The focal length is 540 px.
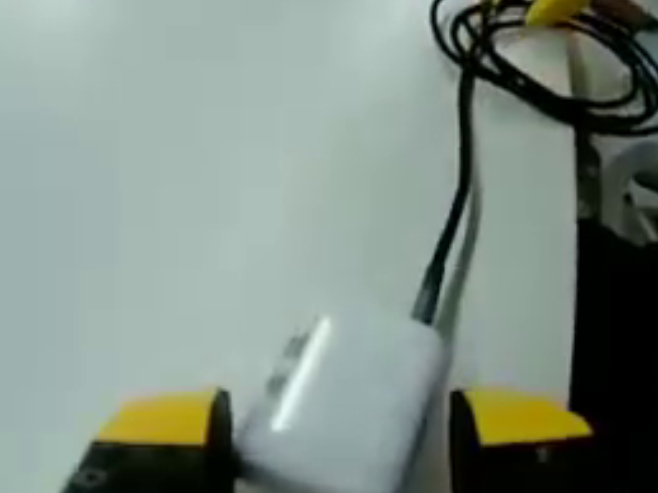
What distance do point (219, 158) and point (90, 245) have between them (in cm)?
6.6

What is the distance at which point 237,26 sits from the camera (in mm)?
297

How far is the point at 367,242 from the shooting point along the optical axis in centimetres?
19.0

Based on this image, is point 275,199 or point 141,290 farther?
point 275,199

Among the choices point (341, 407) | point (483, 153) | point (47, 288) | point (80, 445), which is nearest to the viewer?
point (341, 407)

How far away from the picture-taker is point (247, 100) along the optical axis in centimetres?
24.4

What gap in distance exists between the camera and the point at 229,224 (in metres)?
0.192

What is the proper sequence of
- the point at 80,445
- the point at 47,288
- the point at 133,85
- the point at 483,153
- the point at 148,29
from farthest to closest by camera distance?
the point at 148,29 → the point at 133,85 → the point at 483,153 → the point at 47,288 → the point at 80,445

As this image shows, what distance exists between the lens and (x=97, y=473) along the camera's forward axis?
7.8cm

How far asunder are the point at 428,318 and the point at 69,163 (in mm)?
158

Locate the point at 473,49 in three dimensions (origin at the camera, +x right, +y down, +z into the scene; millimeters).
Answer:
(81, -107, 275)

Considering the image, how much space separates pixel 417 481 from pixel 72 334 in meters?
0.112

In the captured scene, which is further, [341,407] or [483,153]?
[483,153]

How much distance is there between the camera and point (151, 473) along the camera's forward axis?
7.9 centimetres

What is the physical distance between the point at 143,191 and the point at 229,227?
4.0cm

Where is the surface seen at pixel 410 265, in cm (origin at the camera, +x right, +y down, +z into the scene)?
(2.8, 0.7, 18.4)

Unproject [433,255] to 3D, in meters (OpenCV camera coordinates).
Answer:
(0.036, 0.004, 0.183)

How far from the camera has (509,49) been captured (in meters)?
0.296

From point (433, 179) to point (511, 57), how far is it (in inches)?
5.04

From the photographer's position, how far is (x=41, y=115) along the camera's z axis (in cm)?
22.9

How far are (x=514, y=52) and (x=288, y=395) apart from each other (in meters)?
0.262

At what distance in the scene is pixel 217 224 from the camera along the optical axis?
7.55 inches

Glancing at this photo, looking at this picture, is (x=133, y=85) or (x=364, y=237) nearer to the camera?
(x=364, y=237)
